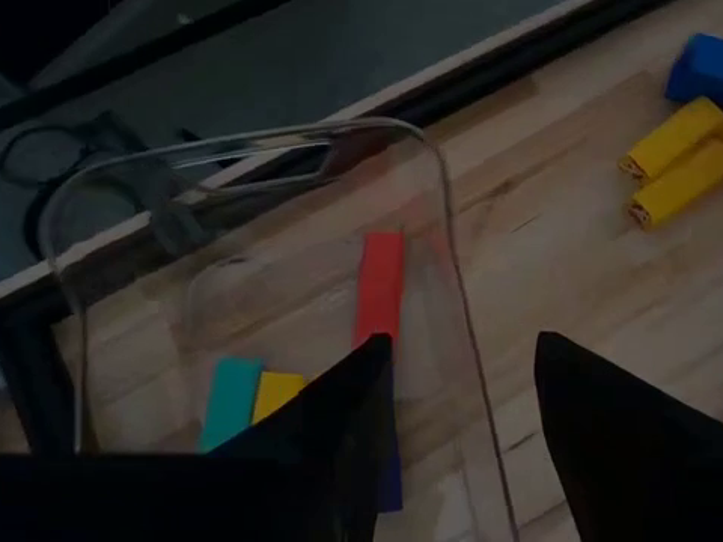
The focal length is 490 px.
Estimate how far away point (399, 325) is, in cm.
29.4
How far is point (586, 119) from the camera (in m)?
0.338
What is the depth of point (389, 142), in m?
0.327
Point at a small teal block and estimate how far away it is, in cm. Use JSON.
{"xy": [237, 371], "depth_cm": 26.8}
